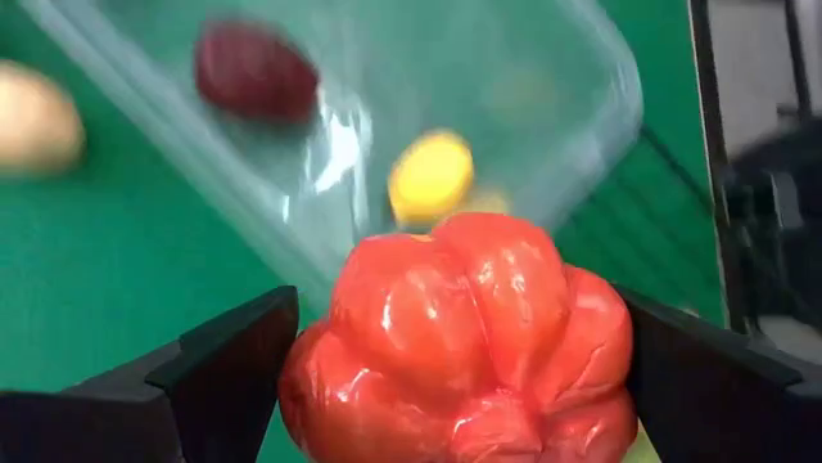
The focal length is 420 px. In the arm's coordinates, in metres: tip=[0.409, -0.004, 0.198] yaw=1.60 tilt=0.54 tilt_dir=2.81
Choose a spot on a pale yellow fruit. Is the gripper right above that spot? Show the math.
Pale yellow fruit: at (41, 126)
Where the gripper would land: (452, 307)
Error right in the image ≈ -0.193 m
Error up in the image ≈ 0.098 m
Image right, in the arm's axes = (cos(yaw), sin(yaw)) = (cos(1.60), sin(1.60)) = (-0.029, 1.000)
Image up, in the arm's axes = (-sin(yaw), cos(yaw)) = (-1.000, -0.029)
Move = error right × image right + error up × image up = -0.193 × (-0.029, 1.000) + 0.098 × (-1.000, -0.029) = (-0.092, -0.196) m
New position = tip + move = (0.409, -0.004) + (-0.092, -0.196) = (0.317, -0.200) m
Distance to move = √((-0.092)² + (-0.196)²) = 0.217 m
Lined up (within 0.02 m)? 0.217 ≥ 0.02, so no
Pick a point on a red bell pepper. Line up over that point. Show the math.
Red bell pepper: at (457, 367)
Where the gripper would land: (452, 307)
Error right in the image ≈ -0.009 m
Error up in the image ≈ -0.010 m
Image right, in the arm's axes = (cos(yaw), sin(yaw)) = (cos(1.60), sin(1.60)) = (-0.029, 1.000)
Image up, in the arm's axes = (-sin(yaw), cos(yaw)) = (-1.000, -0.029)
Move = error right × image right + error up × image up = -0.009 × (-0.029, 1.000) + (-0.010) × (-1.000, -0.029) = (0.010, -0.009) m
New position = tip + move = (0.409, -0.004) + (0.010, -0.009) = (0.419, -0.013) m
Distance to move = √(0.010² + (-0.009)²) = 0.013 m
Lined up to begin with (within 0.02 m)? 0.013 < 0.02, so yes
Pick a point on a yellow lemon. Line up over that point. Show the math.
Yellow lemon: at (432, 174)
Where the gripper would land: (452, 307)
Error right in the image ≈ 0.036 m (as if seen from straight overhead; perspective puts the point's pixel left of the landing spot)
Error up in the image ≈ 0.086 m
Image right, in the arm's axes = (cos(yaw), sin(yaw)) = (cos(1.60), sin(1.60)) = (-0.029, 1.000)
Image up, in the arm's axes = (-sin(yaw), cos(yaw)) = (-1.000, -0.029)
Move = error right × image right + error up × image up = 0.036 × (-0.029, 1.000) + 0.086 × (-1.000, -0.029) = (-0.087, 0.034) m
New position = tip + move = (0.409, -0.004) + (-0.087, 0.034) = (0.322, 0.030) m
Distance to move = √((-0.087)² + 0.034²) = 0.093 m
Lined up to begin with (within 0.02 m)? 0.093 ≥ 0.02, so no
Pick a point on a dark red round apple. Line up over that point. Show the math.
Dark red round apple: at (254, 77)
Where the gripper would land: (452, 307)
Error right in the image ≈ -0.079 m
Error up in the image ≈ 0.133 m
Image right, in the arm's axes = (cos(yaw), sin(yaw)) = (cos(1.60), sin(1.60)) = (-0.029, 1.000)
Image up, in the arm's axes = (-sin(yaw), cos(yaw)) = (-1.000, -0.029)
Move = error right × image right + error up × image up = -0.079 × (-0.029, 1.000) + 0.133 × (-1.000, -0.029) = (-0.131, -0.083) m
New position = tip + move = (0.409, -0.004) + (-0.131, -0.083) = (0.278, -0.087) m
Distance to move = √((-0.131)² + (-0.083)²) = 0.155 m
Lined up to begin with (within 0.02 m)? 0.155 ≥ 0.02, so no
